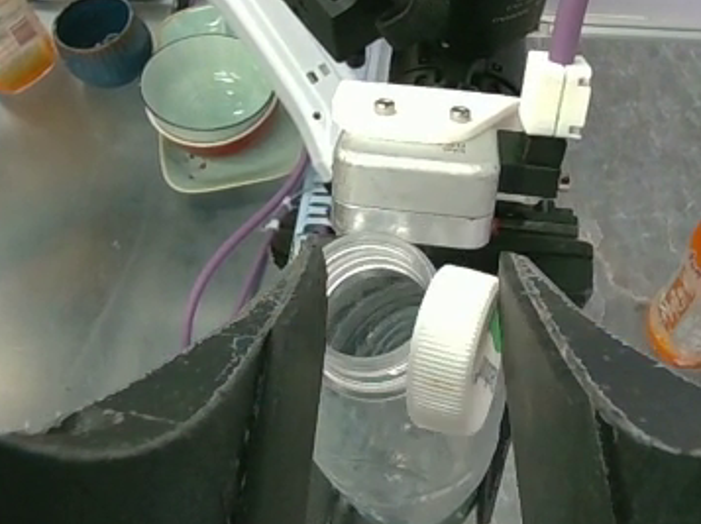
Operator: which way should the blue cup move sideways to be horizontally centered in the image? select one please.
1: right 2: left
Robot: 1
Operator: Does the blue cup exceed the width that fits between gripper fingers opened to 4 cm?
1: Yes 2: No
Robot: 1
